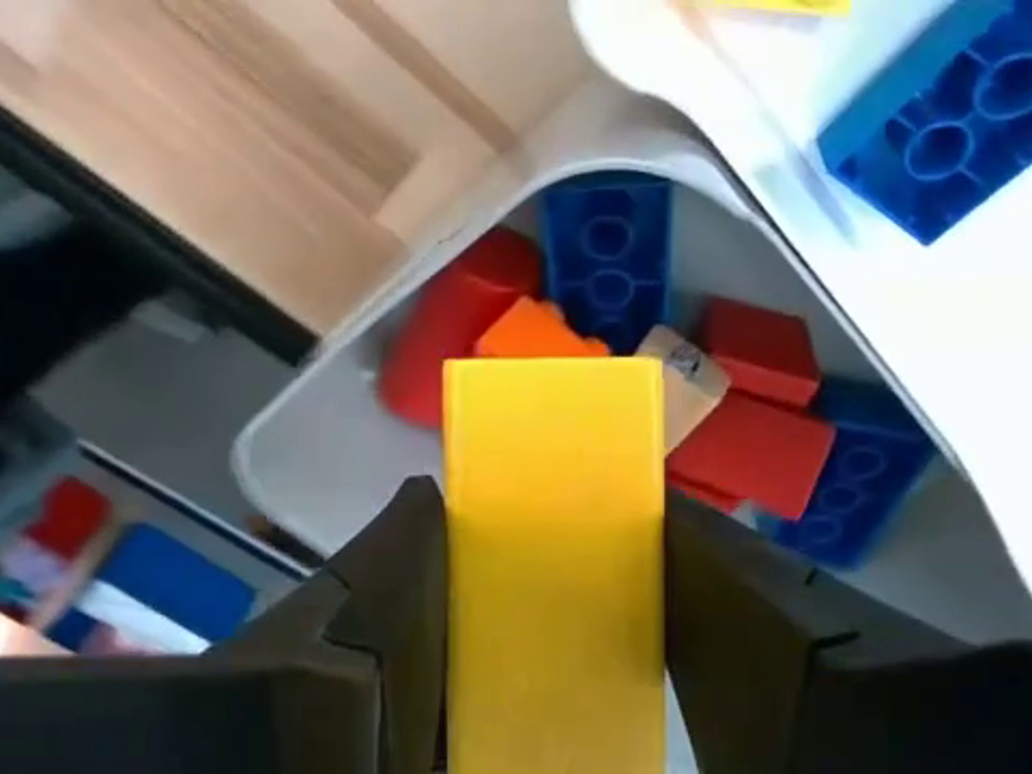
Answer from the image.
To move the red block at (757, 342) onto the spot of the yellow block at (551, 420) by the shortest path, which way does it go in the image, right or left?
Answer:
left
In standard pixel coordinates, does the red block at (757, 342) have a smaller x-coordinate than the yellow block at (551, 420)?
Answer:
no
